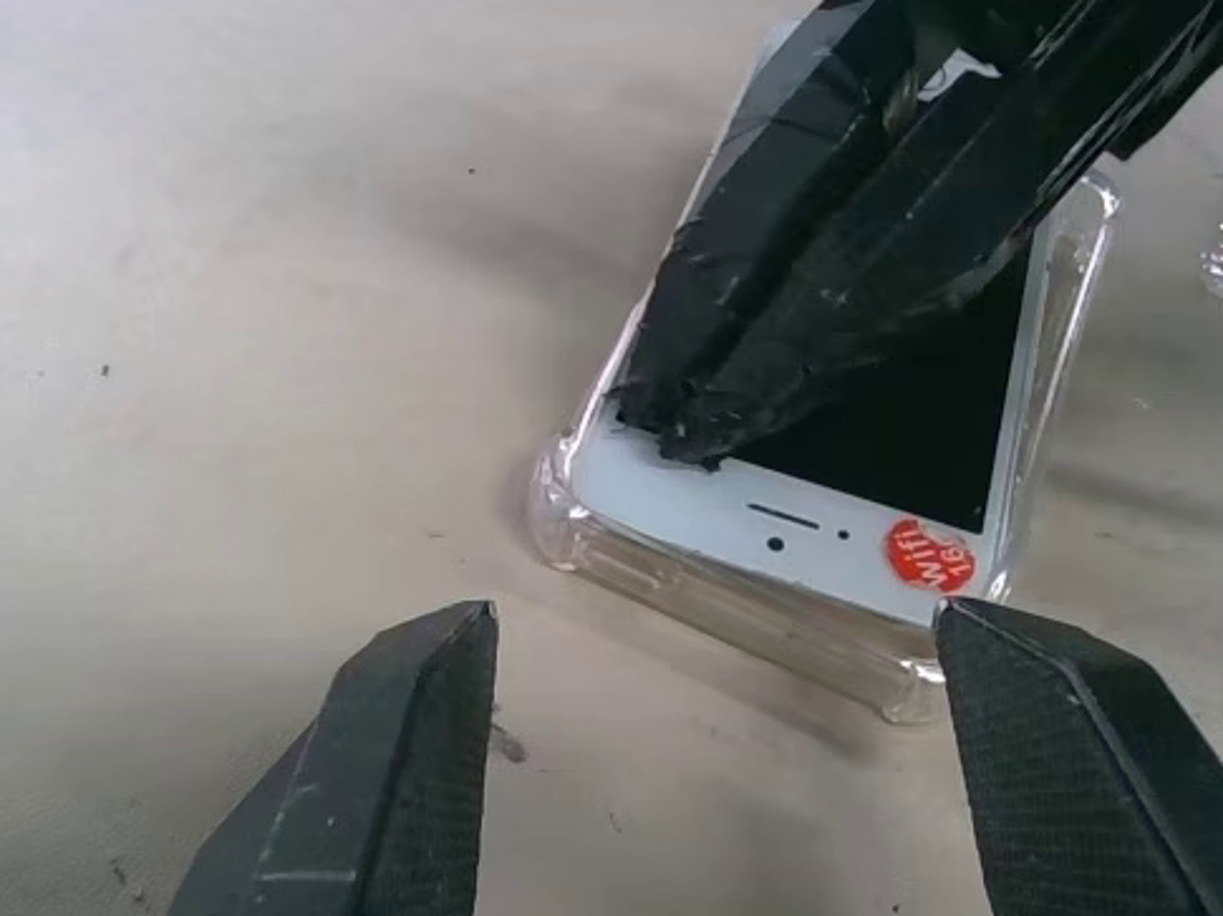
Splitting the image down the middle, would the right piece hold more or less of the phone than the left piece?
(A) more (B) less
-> (A)
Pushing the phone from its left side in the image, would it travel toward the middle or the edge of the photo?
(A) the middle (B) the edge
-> (B)
